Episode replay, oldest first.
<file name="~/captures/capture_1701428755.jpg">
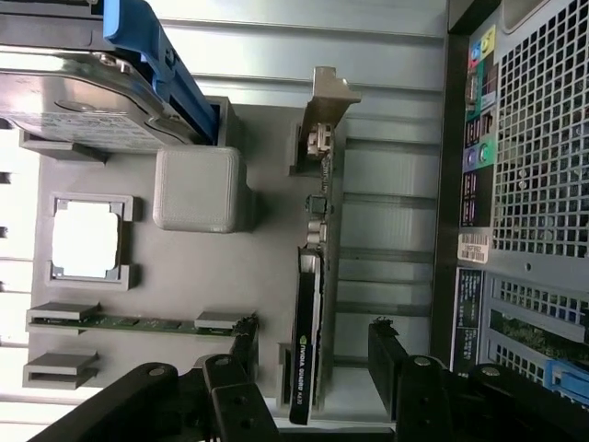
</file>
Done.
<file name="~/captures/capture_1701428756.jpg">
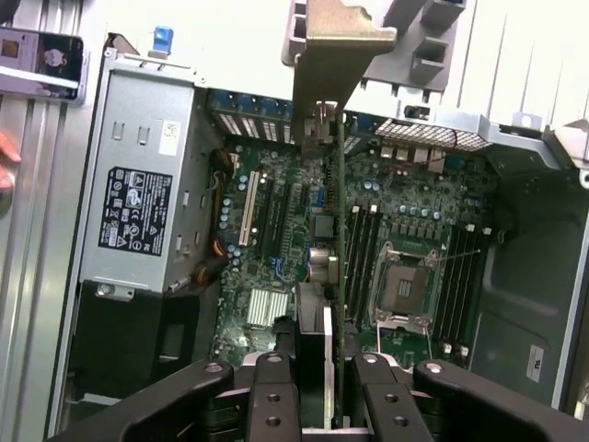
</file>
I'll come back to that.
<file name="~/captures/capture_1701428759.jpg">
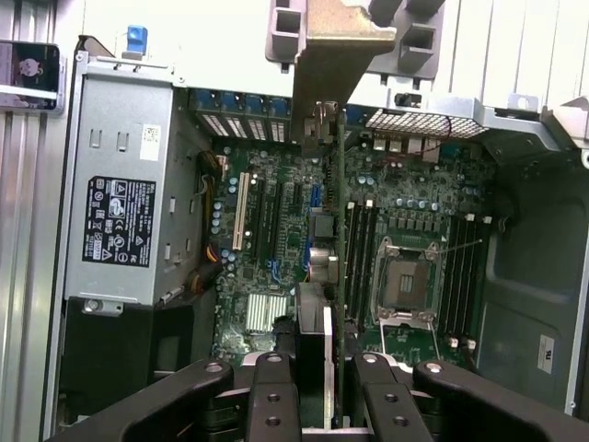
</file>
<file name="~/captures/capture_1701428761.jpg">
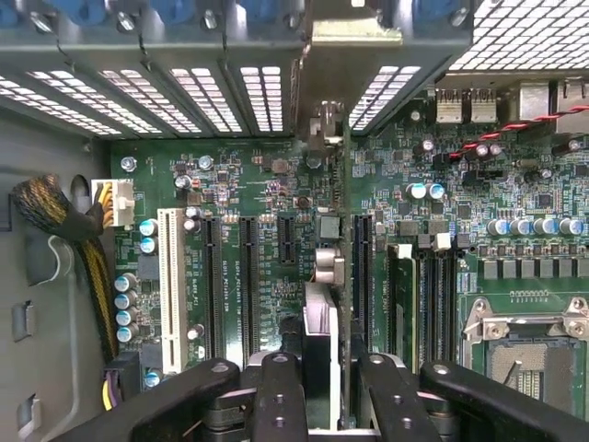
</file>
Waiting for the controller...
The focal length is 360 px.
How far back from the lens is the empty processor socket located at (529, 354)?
about 8.0 inches

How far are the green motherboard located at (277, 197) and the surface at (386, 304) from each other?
about 3.3 inches

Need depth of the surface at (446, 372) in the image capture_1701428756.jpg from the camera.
about 4.1 inches

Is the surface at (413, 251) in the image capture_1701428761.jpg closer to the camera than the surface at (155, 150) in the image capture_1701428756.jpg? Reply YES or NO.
YES

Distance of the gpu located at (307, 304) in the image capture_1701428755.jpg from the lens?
about 7.2 inches

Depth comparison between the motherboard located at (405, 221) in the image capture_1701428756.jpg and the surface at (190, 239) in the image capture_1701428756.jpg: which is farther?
the motherboard located at (405, 221) in the image capture_1701428756.jpg

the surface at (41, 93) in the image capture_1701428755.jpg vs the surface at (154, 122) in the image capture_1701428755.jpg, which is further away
the surface at (154, 122) in the image capture_1701428755.jpg

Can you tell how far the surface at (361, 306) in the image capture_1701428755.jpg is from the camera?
about 10.5 inches

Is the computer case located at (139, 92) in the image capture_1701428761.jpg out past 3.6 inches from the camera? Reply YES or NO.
YES

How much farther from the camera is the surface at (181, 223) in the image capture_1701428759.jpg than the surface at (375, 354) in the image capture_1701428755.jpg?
7.6 inches

